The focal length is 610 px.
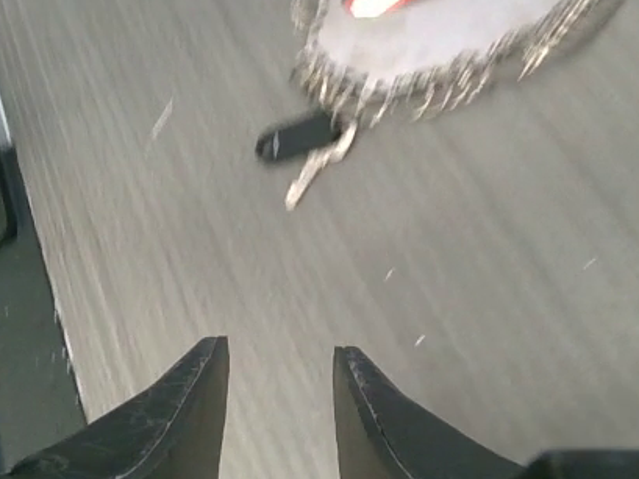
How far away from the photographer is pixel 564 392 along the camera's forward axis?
248 millimetres

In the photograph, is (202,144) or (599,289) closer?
(599,289)

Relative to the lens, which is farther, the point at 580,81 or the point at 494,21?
the point at 494,21

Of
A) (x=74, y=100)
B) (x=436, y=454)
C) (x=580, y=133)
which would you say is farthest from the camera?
(x=74, y=100)

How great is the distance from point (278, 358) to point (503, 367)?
10.2 centimetres

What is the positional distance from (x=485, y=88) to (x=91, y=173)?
22.6 centimetres

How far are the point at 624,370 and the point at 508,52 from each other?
158 millimetres

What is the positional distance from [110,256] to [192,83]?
11.2cm

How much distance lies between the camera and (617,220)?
26.6 centimetres

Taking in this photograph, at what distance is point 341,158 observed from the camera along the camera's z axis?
315 mm

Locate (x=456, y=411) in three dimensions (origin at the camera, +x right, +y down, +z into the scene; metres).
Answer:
(0.058, 0.073, 0.257)

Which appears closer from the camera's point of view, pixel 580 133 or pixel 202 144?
pixel 580 133

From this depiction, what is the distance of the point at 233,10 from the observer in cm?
37.1

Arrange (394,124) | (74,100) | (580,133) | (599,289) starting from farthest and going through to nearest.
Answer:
(74,100), (394,124), (580,133), (599,289)

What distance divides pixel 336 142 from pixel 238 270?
0.083 metres

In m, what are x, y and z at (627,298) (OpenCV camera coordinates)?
(0.126, 0.025, 0.254)

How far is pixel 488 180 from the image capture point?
0.947ft

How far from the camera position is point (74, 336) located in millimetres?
327

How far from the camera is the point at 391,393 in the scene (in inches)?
4.18

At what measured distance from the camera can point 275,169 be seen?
32.4 centimetres

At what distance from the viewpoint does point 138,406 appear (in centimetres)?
9.7

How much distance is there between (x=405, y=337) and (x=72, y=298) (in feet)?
0.618

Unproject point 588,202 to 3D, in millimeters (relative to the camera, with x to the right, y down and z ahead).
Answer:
(116, -16, 272)
